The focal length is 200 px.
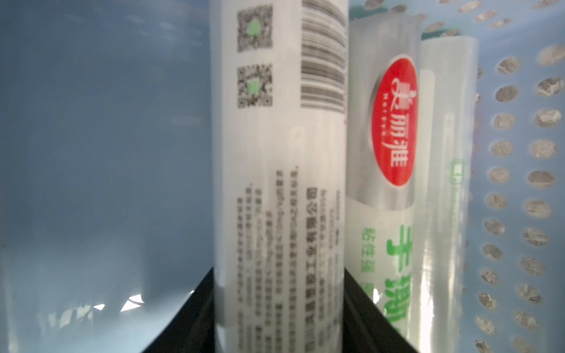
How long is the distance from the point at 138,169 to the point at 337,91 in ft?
0.291

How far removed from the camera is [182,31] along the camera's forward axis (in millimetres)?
86

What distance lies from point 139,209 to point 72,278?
3.5cm

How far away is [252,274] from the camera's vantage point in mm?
63

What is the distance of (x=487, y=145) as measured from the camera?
122 mm

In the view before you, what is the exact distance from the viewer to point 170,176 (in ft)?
0.306

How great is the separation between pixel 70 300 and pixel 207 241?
0.056m

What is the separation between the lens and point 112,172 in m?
0.083

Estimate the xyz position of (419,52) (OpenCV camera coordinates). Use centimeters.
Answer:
(6.3, -5.4, 9.0)

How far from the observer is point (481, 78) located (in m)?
0.119

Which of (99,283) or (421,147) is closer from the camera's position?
(99,283)

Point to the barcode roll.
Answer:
(278, 183)

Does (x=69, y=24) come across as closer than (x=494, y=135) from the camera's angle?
Yes

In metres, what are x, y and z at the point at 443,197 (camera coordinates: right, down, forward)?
(0.087, 0.010, 0.109)

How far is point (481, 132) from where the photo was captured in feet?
0.403

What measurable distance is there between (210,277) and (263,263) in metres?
0.035

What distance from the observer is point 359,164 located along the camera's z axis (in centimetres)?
8.4
